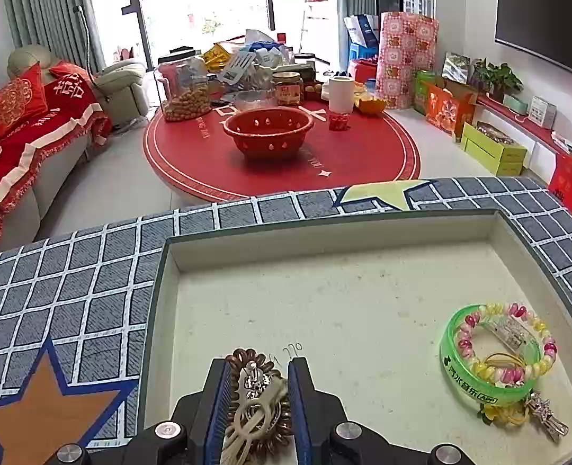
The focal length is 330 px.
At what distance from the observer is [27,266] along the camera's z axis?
270mm

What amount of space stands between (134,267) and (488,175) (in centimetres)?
182.3

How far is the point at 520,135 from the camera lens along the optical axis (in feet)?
4.910

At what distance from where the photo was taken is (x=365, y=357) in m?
0.187

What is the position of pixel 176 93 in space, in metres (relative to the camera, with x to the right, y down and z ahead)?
(-0.344, -0.469, 0.967)

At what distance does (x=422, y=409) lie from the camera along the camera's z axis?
158 millimetres

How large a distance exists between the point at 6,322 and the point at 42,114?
1.731 meters

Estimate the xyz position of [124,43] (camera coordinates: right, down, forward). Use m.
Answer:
(-2.017, -2.605, 3.415)

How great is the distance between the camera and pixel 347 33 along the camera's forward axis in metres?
2.723

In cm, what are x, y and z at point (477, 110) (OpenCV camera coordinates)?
(126.3, -85.0, 179.9)

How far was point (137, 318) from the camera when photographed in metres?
0.218

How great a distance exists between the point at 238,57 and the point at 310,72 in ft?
0.852

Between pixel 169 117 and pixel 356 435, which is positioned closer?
pixel 356 435

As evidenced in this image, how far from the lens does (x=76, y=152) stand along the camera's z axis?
153.8 centimetres

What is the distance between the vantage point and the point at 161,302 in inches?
7.83

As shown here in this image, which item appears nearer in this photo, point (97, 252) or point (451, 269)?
point (451, 269)

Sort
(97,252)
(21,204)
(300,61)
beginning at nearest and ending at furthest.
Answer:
1. (97,252)
2. (21,204)
3. (300,61)

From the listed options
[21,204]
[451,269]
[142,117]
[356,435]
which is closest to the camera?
[356,435]

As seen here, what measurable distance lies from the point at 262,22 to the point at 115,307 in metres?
4.708

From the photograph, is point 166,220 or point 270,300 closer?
point 270,300

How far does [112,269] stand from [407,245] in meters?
0.259

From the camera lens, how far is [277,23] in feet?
12.817

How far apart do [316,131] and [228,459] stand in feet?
2.474
